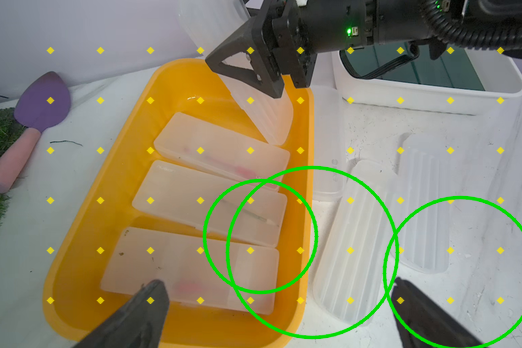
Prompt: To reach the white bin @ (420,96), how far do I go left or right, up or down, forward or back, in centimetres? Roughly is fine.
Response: right by 25; up by 0; forward by 35

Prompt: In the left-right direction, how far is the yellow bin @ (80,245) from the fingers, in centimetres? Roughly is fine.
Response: left by 21

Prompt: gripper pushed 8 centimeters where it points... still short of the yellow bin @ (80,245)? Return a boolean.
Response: True

